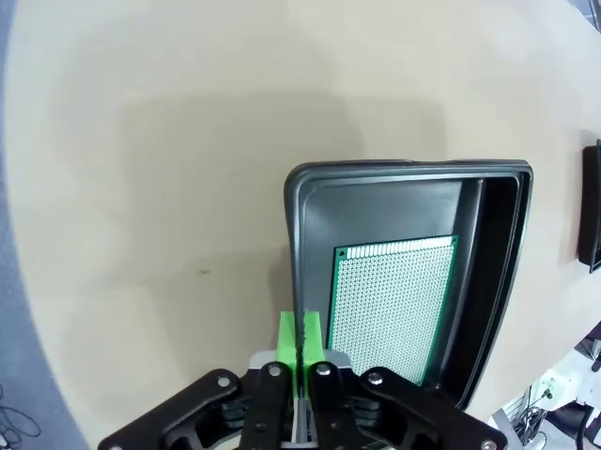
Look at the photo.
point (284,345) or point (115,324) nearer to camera Point (284,345).
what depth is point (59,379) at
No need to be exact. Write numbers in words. Sixteen centimetres.
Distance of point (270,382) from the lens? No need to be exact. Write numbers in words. Ten centimetres.
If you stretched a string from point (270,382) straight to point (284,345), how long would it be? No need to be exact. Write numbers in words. Two centimetres.
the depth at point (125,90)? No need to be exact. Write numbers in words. Fifteen centimetres.
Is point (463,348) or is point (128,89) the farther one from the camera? Point (463,348).
